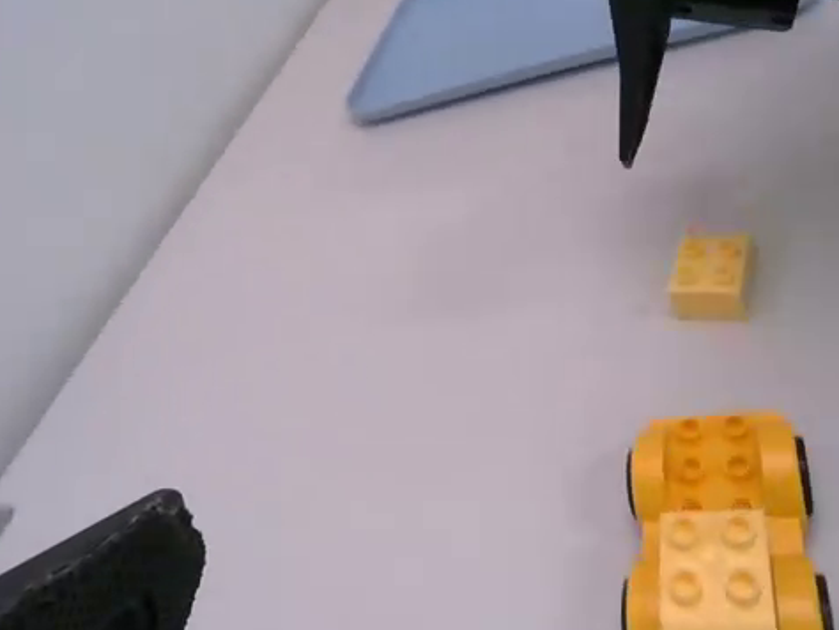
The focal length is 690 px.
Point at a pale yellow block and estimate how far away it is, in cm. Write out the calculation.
Position in the image: (717, 600)
Edge pixels: (659, 609), (774, 602)
Apparent size = √((774 - 659)² + (609 - 602)²) = 115 px
Actual size ≈ 3.2 cm
Distance from the camera = focal length · actual size / apparent size = 690 · 3.2 / 115 = 19.2 cm
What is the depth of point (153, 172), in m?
0.585
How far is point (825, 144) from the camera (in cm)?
37.1
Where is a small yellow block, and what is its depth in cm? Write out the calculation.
Position in the image: (710, 275)
Edge pixels: (711, 236), (711, 319)
Apparent size = 319 - 236 = 83 px
Actual size ≈ 3.9 cm
Distance from the camera = focal length · actual size / apparent size = 690 · 3.9 / 83 = 32.4 cm
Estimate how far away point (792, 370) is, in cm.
28.2
